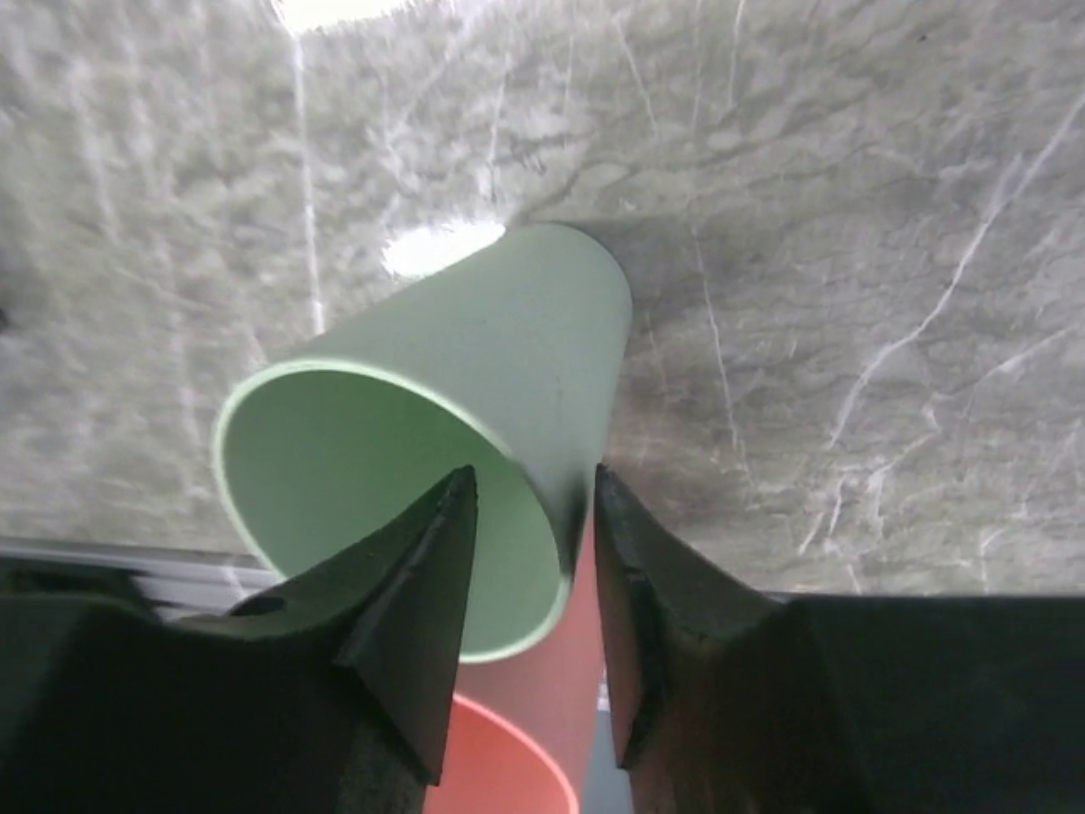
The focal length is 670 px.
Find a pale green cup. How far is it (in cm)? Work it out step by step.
Position in the image: (484, 368)
Opposite edges: (246, 379), (596, 464)
Span in pixels = √((596 - 246)² + (464 - 379)²) = 360 px
Actual span ≈ 7.7 cm
Depth = focal length × actual span / span in pixels = 670 × 7.7 / 360 = 14.3 cm
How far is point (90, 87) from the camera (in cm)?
26.2
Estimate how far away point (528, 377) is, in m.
0.14
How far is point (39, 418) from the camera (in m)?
0.40
